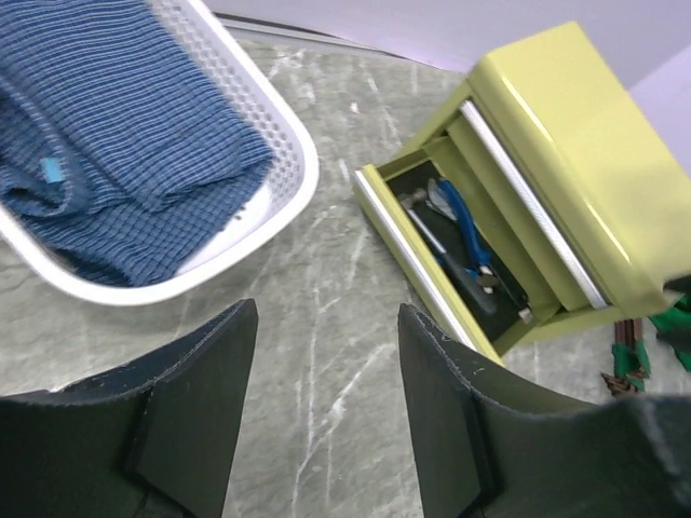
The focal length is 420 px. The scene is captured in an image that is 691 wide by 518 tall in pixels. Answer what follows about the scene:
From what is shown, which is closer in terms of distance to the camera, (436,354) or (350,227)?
(436,354)

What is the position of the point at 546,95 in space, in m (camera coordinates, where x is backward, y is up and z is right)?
(-0.386, 0.153, 0.187)

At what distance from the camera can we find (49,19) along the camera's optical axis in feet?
1.17

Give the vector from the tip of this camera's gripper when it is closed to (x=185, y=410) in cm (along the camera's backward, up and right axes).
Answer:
(6.5, -1.2, -2.6)

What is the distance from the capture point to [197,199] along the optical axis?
1.308ft

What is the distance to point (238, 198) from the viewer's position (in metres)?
0.42

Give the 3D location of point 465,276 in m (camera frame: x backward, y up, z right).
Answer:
(-0.449, -0.016, 0.129)

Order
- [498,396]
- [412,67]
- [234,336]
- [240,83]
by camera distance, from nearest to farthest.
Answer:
[498,396], [234,336], [240,83], [412,67]

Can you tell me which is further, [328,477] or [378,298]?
[378,298]

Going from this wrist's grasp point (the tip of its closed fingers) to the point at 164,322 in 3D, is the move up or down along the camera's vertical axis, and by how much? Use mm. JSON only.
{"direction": "down", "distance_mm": 35}

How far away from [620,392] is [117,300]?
59.8cm

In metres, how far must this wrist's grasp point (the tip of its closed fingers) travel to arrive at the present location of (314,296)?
0.28

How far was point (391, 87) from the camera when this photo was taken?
587mm

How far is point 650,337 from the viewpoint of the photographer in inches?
24.73

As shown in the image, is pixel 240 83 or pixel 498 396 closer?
pixel 498 396

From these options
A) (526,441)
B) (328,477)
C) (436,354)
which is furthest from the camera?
(328,477)

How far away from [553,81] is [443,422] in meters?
0.41

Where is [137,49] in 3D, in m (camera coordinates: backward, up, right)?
(-0.389, 0.198, -0.192)

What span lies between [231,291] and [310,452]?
163 millimetres

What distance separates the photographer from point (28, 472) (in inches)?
1.87

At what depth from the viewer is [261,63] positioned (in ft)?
1.67

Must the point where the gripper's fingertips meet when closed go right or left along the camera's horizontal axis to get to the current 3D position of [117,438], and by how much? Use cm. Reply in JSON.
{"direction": "left", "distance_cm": 2.6}

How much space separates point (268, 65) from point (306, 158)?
208 millimetres

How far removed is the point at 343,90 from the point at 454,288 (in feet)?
0.96

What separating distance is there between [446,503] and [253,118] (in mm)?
396

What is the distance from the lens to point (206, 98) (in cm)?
40.3

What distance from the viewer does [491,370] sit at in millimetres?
88
